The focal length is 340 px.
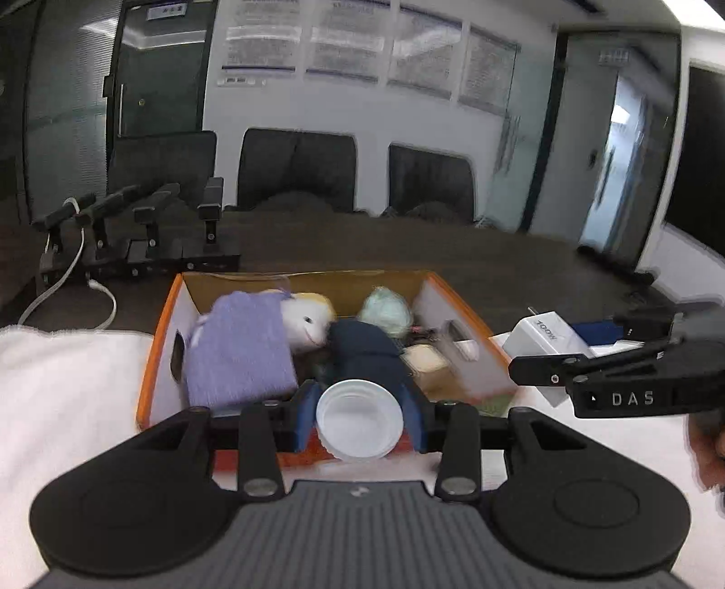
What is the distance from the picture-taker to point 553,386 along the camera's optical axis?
16.3cm

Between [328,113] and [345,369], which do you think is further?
[328,113]

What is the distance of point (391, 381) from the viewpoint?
28.5cm

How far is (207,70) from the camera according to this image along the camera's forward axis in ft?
6.417

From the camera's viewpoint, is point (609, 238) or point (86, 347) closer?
point (86, 347)

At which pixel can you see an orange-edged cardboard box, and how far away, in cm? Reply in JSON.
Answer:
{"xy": [165, 320], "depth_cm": 27.9}

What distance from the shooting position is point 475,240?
0.877 metres

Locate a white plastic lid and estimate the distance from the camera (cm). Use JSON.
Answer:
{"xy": [360, 424], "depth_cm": 13.5}

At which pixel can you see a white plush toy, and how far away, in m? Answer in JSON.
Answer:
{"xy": [304, 322], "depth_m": 0.299}

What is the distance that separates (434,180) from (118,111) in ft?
8.420

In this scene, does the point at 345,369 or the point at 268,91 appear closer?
the point at 345,369

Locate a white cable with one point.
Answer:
(63, 278)

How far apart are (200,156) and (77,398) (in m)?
1.180

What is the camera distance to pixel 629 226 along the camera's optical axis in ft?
11.018

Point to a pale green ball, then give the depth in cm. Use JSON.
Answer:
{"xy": [385, 306], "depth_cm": 38.9}

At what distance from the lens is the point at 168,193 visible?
0.492m

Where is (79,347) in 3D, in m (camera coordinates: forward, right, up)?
(0.296, -0.335, -0.050)

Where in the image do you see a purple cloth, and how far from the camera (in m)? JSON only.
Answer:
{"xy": [240, 349], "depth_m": 0.271}

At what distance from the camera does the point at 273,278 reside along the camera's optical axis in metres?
0.394

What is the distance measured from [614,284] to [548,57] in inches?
119.80

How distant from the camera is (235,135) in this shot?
2308 millimetres

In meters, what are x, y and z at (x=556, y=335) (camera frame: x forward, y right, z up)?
(0.192, 0.125, -0.019)

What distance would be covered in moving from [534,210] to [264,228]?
131.53 inches
